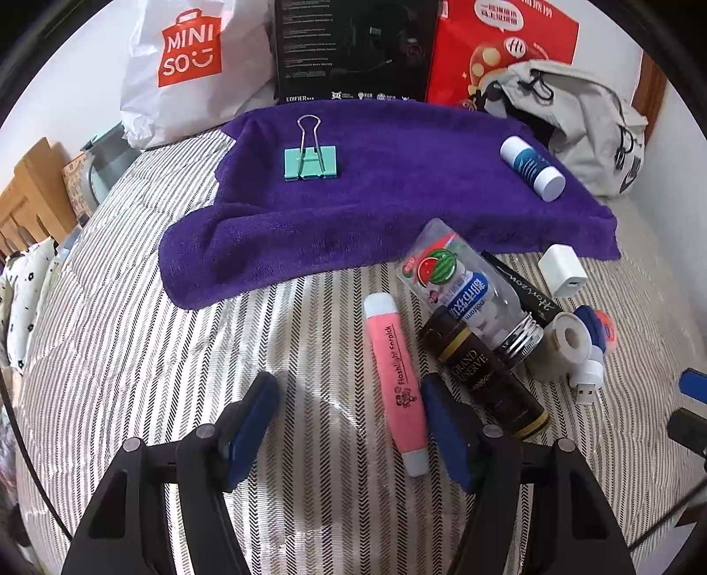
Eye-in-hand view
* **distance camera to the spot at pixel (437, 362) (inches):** 5.0
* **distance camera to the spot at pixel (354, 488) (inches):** 3.8
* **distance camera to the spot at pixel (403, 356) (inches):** 4.6
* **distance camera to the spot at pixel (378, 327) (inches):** 4.9
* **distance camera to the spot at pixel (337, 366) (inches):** 5.0
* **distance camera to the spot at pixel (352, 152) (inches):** 8.7
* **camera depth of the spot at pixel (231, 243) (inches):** 4.9
